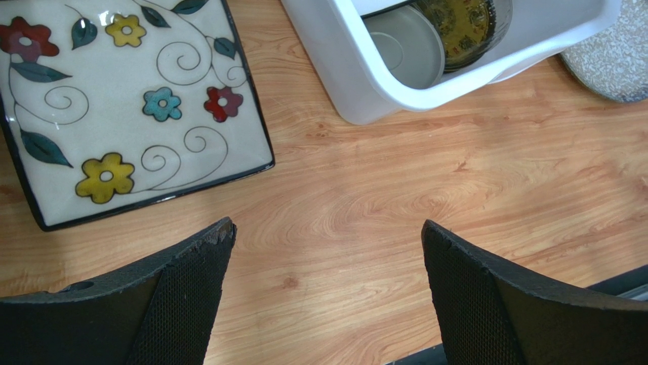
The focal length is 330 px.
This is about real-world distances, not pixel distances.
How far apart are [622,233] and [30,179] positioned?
75.2cm

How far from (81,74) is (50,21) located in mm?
53

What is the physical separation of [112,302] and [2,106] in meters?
0.329

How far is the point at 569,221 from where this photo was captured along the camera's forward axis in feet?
1.564

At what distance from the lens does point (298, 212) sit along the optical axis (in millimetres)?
362

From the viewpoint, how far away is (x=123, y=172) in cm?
30.5

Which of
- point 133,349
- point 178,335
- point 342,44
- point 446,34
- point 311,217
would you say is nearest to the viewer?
point 133,349

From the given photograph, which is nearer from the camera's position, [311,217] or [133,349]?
[133,349]

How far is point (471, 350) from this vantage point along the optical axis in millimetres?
97

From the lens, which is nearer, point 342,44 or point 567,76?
point 342,44

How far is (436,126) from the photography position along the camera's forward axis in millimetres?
429

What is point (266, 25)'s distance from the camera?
1.240 ft

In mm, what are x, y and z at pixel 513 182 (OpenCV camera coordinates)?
(257, -5, 454)

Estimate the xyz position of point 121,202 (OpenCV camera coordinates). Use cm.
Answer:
(-19.0, 1.5, 29.9)

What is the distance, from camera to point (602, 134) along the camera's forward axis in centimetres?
52.0

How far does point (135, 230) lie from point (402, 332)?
0.306 m

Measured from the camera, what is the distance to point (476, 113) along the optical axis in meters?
0.451
